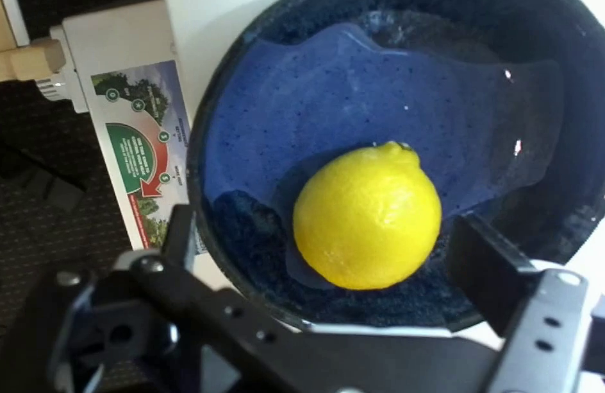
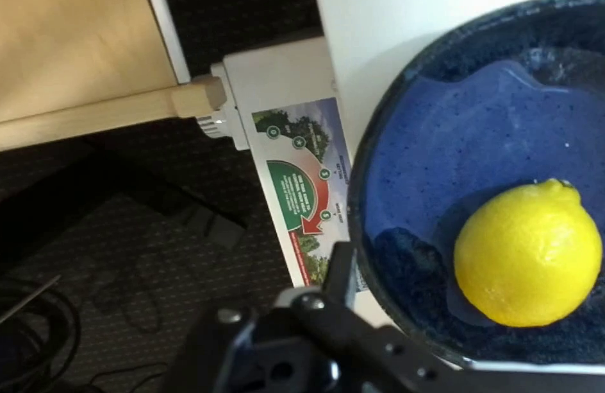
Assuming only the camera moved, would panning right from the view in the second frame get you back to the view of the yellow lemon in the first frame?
yes
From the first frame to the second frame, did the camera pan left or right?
left
